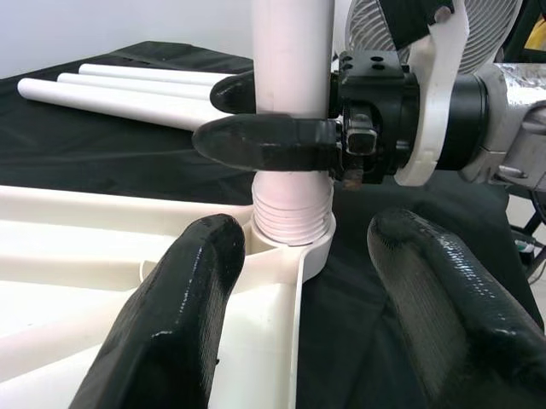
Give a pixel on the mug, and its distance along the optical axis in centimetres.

No mug visible

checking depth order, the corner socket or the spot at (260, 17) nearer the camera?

spot at (260, 17)

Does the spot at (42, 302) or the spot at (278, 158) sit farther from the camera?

spot at (42, 302)

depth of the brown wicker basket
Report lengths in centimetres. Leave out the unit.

Not found

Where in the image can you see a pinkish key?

Pinkish key not found

